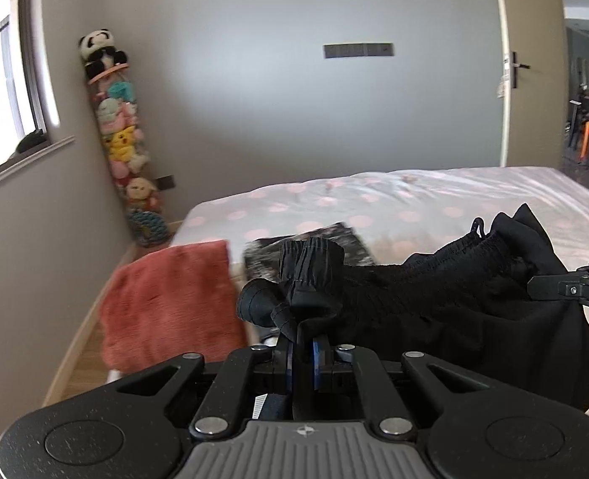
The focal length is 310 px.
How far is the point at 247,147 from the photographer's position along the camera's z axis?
1886mm

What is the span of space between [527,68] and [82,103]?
2.807 metres

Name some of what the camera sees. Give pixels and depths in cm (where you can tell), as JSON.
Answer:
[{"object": "pink-dotted cover", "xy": [429, 197], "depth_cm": 101.9}, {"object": "dark patterned folded garment", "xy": [345, 247]}]

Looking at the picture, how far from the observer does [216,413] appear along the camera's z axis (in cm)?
6.2

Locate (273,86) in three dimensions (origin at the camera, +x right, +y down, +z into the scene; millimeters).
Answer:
(-129, -911, 1705)

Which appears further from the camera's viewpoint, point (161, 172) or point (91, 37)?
point (161, 172)

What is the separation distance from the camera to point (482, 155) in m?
1.878

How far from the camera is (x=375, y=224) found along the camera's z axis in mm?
896

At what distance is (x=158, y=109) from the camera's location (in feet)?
5.608

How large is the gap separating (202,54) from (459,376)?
6.464ft

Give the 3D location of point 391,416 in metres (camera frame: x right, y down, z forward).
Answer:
(0.021, 0.039, 0.059)

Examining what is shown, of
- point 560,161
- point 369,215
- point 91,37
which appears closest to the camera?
point 369,215

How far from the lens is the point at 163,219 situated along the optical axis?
6.373ft

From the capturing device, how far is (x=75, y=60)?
49.78 inches

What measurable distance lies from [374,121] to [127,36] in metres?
1.665

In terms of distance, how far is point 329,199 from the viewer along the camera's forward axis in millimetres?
1078

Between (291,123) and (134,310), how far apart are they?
1.620m

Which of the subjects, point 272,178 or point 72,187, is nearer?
point 72,187
